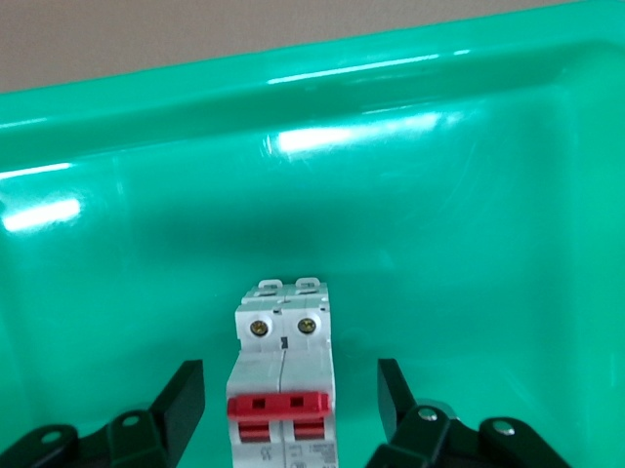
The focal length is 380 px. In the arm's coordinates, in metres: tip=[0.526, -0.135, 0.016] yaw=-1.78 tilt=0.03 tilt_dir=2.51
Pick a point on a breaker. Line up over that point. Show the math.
Breaker: pixel (281, 374)
Where the gripper would land: (289, 372)
Gap right in the picture ~ 0.000 m
Gap up in the picture ~ 0.016 m
Picture right, in the arm's axes = (cos(yaw), sin(yaw)) = (cos(-1.78), sin(-1.78)) = (-0.208, -0.978)
Picture up, in the arm's axes = (-sin(yaw), cos(yaw)) = (0.978, -0.208)
Move = gap right * picture right + gap up * picture up = 0.000 * (-0.208, -0.978) + 0.016 * (0.978, -0.208) = (0.016, -0.003) m
Goal = tip + move = (0.526, -0.135) + (0.016, -0.003) = (0.542, -0.138) m
Distance to move = sqrt(0.016**2 + (-0.003)**2) = 0.016 m
Lined up before moving (within 0.02 m)? 0.016 < 0.02, so yes
